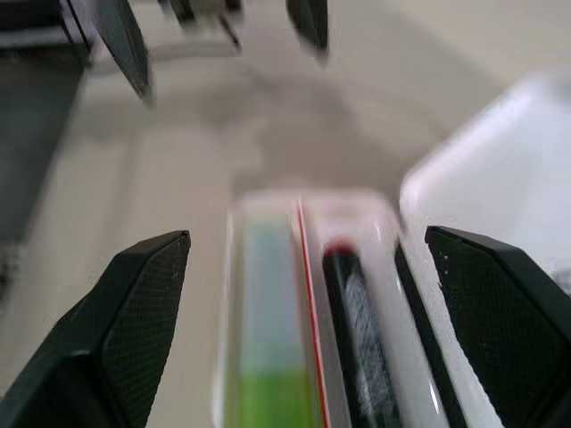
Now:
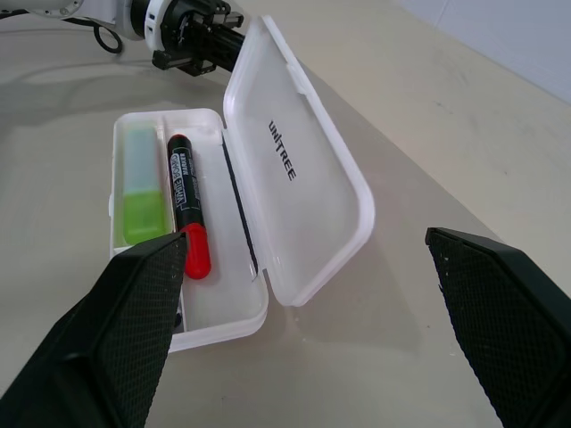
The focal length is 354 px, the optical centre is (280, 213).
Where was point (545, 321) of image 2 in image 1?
on the gripper
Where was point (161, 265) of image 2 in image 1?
on the gripper
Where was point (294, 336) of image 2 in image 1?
out of view
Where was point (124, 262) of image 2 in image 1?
on the gripper
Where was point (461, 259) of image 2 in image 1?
on the gripper
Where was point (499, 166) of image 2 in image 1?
out of view
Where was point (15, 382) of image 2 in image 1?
on the gripper
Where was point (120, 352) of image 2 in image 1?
on the gripper
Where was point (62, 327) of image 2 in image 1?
on the gripper
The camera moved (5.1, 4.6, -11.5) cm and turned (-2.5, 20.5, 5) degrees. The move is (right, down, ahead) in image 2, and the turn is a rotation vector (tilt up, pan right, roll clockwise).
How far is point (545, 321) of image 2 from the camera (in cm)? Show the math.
Match in image 1: it moves with the camera, so can't triangulate
Estimated depth ≈ 5.9 cm
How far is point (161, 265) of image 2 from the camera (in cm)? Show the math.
Match in image 1: it moves with the camera, so can't triangulate
Estimated depth ≈ 8.1 cm
